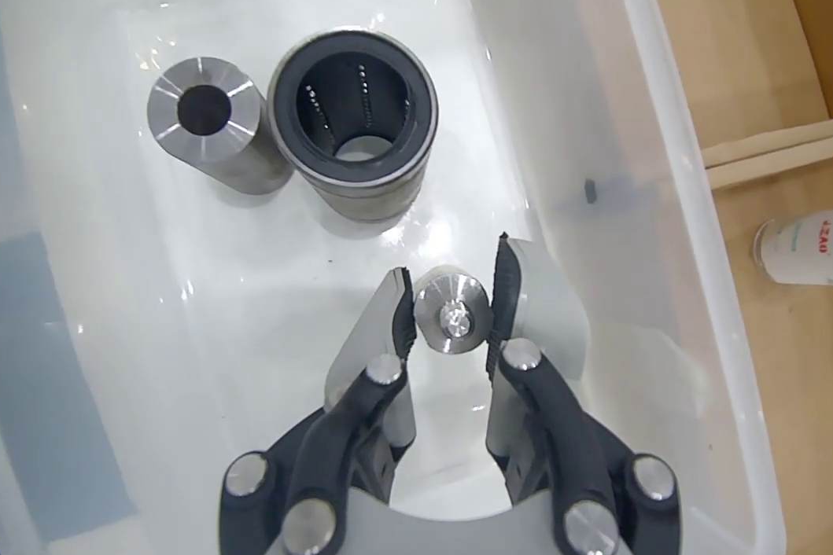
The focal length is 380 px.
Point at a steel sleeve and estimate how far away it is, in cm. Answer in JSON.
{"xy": [207, 125], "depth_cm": 13.5}
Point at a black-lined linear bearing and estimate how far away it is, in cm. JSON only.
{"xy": [353, 122], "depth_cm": 16.5}
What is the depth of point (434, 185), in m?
0.191
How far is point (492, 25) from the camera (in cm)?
18.6
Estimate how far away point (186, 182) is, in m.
0.174
